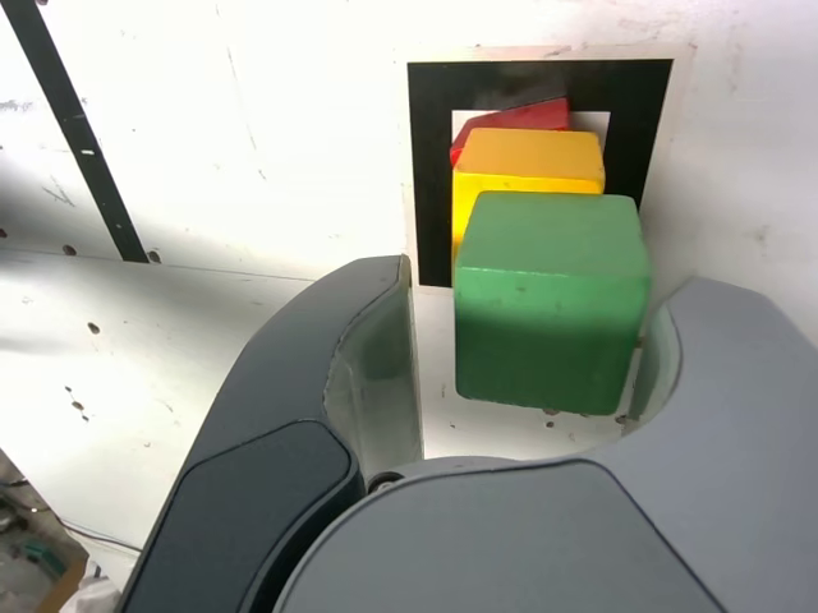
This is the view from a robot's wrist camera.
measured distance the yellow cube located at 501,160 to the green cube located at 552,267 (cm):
5
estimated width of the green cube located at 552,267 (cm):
4
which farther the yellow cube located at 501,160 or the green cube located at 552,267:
yellow cube
